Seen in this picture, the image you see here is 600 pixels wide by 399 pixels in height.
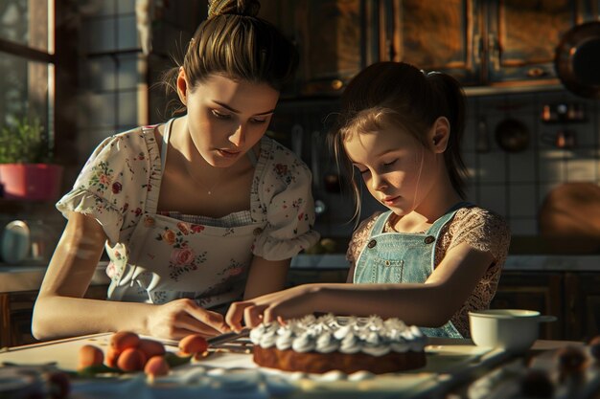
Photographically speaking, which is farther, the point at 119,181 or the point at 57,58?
the point at 57,58

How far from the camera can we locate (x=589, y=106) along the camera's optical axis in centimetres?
288

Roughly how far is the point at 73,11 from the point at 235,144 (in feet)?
6.63

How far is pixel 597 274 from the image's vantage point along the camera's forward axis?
2.22 metres

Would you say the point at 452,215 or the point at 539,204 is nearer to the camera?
the point at 452,215

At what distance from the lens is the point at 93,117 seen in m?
2.94

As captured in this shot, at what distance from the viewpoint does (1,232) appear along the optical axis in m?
2.34

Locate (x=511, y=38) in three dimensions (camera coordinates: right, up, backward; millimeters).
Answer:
(811, 618, -2791)

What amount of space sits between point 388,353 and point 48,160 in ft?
6.79

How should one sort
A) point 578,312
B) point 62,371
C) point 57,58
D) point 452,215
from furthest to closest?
point 57,58 > point 578,312 > point 452,215 > point 62,371

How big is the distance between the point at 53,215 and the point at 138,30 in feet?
2.69

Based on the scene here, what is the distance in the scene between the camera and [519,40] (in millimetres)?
2781

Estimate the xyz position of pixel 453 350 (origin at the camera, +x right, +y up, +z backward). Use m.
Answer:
(0.18, -0.18, -0.85)

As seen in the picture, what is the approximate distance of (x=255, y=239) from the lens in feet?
4.54

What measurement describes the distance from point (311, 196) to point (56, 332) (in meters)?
0.53

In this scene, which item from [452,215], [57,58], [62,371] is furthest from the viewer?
[57,58]

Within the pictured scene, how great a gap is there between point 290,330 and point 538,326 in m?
0.30

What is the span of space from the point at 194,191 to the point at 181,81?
0.21 meters

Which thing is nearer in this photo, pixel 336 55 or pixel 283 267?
pixel 283 267

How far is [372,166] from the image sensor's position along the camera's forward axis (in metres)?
1.18

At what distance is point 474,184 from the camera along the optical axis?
307 centimetres

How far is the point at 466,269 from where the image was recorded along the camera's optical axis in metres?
1.07

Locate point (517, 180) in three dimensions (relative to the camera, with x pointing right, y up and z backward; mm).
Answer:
(896, 79, -3004)
